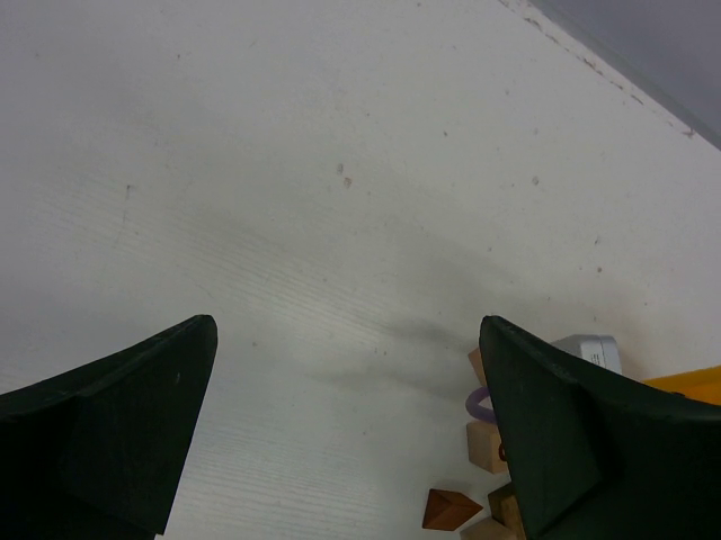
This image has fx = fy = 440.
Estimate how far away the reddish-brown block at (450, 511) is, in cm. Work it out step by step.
Physical span ≈ 3.7 cm
Edge pixels: (426, 508), (476, 515)
Span in pixels = √((476 − 426)² + (515 − 508)²) = 50 px
Depth = focal length × physical span / span in pixels = 440 × 3.7 / 50 = 32.6 cm
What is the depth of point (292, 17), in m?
0.316
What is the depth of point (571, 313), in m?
0.395
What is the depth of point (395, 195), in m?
0.336
